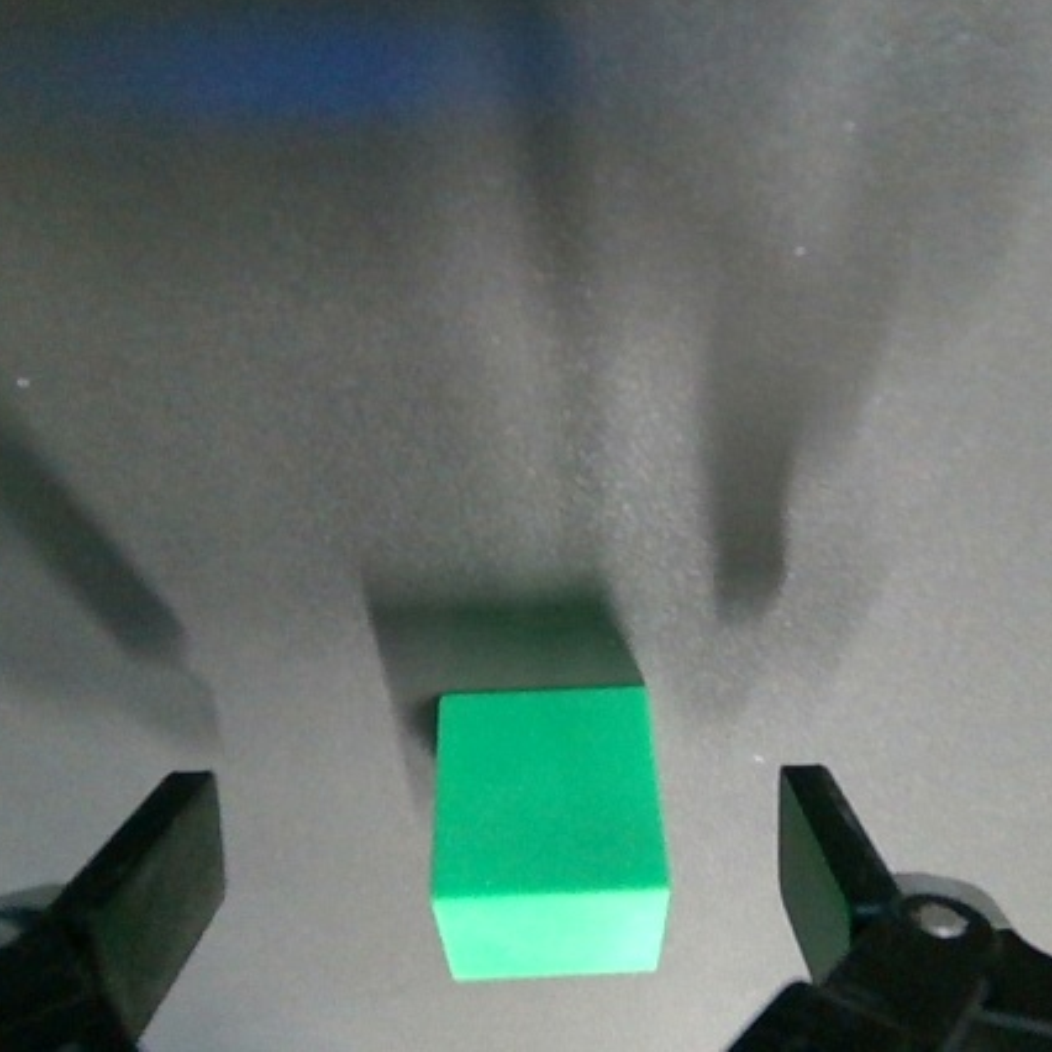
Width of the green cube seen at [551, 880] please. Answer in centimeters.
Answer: Approximately 3.4 centimeters
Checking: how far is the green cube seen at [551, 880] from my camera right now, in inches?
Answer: Approximately 5.5 inches
